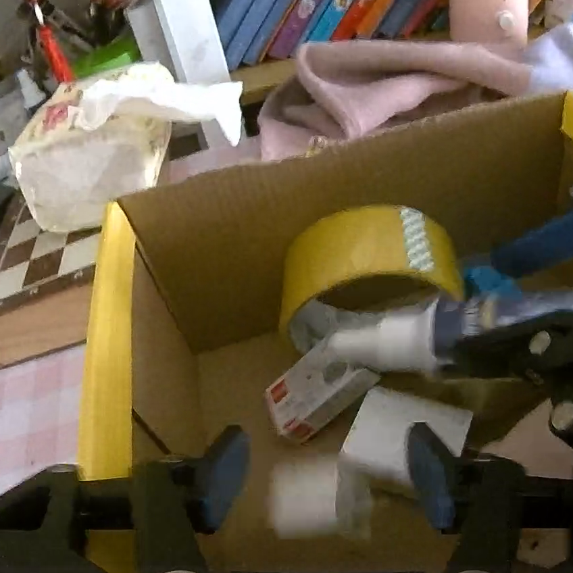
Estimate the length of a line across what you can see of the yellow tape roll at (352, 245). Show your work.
True span ~ 8.0 cm
Edges: (284, 279), (451, 244)
Span in pixels = sqrt((451 - 284)**2 + (279 - 244)**2) = 171 px
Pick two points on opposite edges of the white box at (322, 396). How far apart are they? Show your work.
True span ~ 3.2 cm
Edges: (294, 365), (338, 414)
Span in pixels = sqrt((338 - 294)**2 + (414 - 365)**2) = 66 px
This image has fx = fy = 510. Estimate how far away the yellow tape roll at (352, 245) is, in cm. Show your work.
Distance = focal length * true span / span in pixels = 510 * 8.0 / 171 = 23.9 cm
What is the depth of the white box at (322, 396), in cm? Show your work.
Distance = focal length * true span / span in pixels = 510 * 3.2 / 66 = 24.7 cm
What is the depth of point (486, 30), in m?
0.433
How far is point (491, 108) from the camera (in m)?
0.218
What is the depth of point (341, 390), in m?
0.228
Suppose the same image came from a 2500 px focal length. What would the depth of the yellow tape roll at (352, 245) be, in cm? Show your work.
Distance = focal length * true span / span in pixels = 2500 * 8.0 / 171 = 117.0 cm
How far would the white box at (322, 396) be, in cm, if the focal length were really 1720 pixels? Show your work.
Distance = focal length * true span / span in pixels = 1720 * 3.2 / 66 = 83.4 cm
